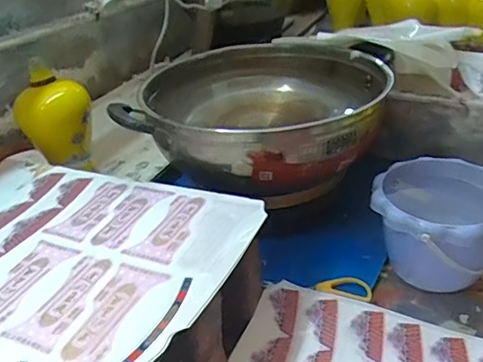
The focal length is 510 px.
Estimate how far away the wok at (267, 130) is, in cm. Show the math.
Endpoints: (107, 110), (381, 119)
Actual size ≈ 38.0 cm
Size in the image = √((381 - 107)² + (119 - 110)²) = 274 px
Depth = focal length × actual size / size in the image = 510 × 38.0 / 274 = 70.7 cm
